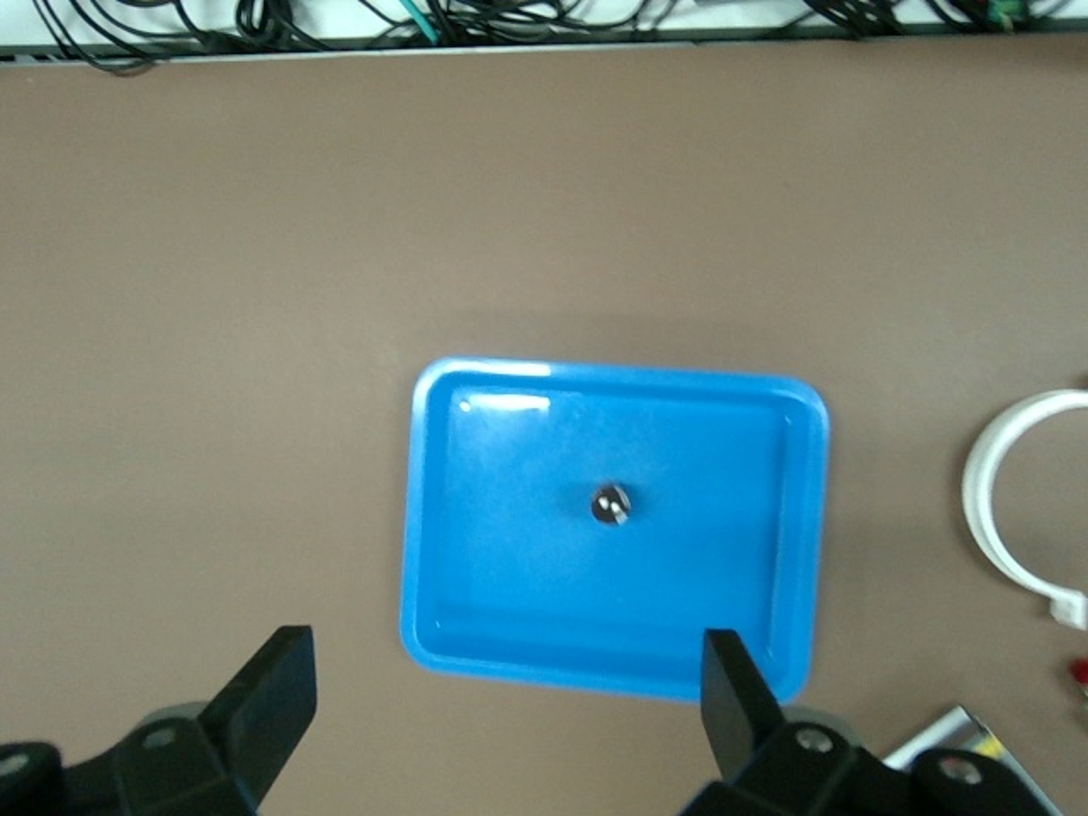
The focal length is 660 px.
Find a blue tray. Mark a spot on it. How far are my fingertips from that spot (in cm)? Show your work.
Where the fingertips would meet: pixel (508, 664), depth: about 16.4 cm
Blue tray: pixel (527, 587), depth: about 57.1 cm
Forward = object depth - fingertip depth = 57.1 - 16.4 = 40.7 cm
Right of the fingertips: about -0.8 cm
Down from the fingertips: about 8.7 cm
Total distance = sqrt(forward^2 + right^2 + down^2) = sqrt(40.7^2 + (-0.8)^2 + 8.7^2) = 41.6 cm
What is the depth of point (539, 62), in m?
0.560
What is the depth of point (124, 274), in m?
0.602
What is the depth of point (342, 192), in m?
0.580
